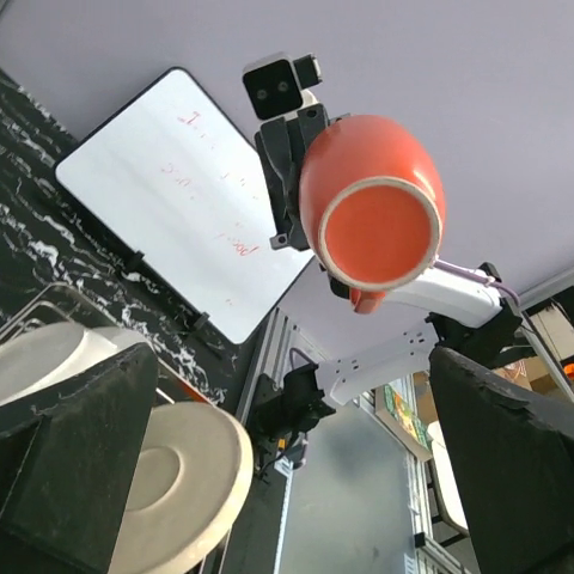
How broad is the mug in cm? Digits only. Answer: 7.3
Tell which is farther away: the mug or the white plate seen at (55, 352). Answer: white plate
